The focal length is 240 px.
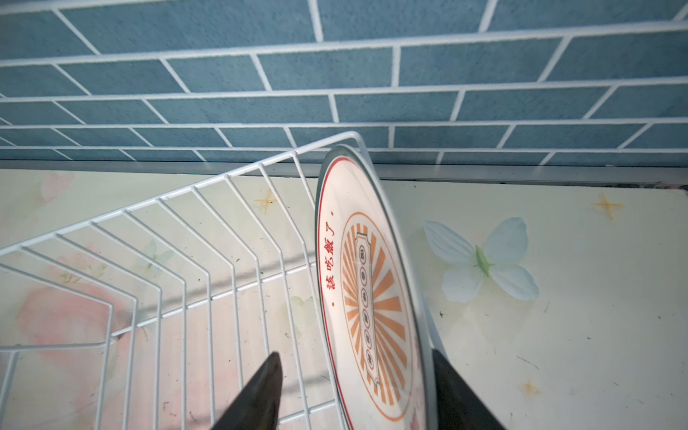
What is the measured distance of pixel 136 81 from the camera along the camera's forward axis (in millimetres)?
255

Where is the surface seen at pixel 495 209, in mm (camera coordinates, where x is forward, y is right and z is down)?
(269, 161, -16)

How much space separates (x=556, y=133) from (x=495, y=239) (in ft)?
0.42

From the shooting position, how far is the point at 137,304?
0.27 metres

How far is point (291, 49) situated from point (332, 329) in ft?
0.74

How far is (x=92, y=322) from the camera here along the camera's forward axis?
268mm

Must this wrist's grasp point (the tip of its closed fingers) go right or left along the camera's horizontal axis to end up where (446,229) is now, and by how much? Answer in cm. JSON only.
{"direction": "right", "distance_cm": 10.7}

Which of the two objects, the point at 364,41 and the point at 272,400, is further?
the point at 364,41

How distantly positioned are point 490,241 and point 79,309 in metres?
0.46

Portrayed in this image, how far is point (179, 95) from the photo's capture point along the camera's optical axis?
0.26 m

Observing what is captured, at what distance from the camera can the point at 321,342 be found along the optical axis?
0.763ft

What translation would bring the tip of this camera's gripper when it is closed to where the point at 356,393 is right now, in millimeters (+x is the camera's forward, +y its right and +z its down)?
(73, 5, 58)

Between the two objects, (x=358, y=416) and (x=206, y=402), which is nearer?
(x=358, y=416)

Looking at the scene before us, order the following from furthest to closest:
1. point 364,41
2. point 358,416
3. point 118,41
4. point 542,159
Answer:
point 542,159 > point 118,41 > point 364,41 > point 358,416

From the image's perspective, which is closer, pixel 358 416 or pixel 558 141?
pixel 358 416

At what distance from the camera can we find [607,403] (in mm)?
195

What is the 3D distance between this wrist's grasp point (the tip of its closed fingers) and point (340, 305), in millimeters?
86

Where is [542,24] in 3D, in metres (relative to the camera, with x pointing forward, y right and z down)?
(0.176, 0.140, -0.137)

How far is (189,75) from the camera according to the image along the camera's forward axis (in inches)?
9.49

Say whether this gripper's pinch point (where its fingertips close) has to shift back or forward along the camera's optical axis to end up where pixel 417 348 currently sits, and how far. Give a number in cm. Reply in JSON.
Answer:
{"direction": "back", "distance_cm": 2.1}

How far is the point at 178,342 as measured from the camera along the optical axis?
9.81 inches

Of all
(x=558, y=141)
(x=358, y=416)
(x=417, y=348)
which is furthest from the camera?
(x=558, y=141)

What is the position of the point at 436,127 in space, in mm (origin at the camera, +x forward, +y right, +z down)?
(269, 96, -102)

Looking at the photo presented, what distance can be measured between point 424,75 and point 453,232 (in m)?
0.15

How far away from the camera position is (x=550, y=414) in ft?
0.64

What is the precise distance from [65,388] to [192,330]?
0.14 meters

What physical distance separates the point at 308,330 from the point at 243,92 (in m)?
0.24
